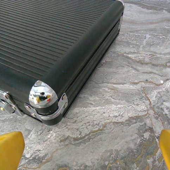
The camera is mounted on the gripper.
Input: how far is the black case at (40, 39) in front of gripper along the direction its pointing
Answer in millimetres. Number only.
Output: 82
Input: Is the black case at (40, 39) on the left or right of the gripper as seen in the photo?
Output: left
